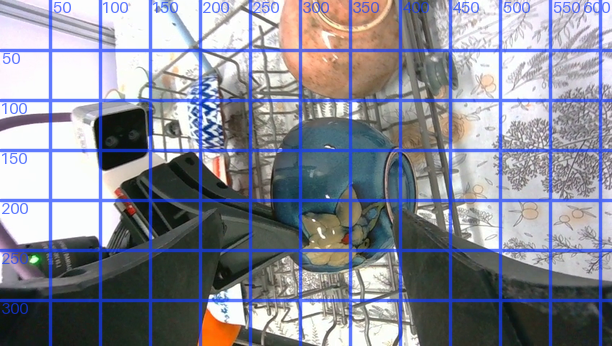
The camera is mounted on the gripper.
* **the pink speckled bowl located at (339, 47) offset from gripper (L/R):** 0.026 m right.
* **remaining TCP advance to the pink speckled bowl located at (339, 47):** 0.163 m.
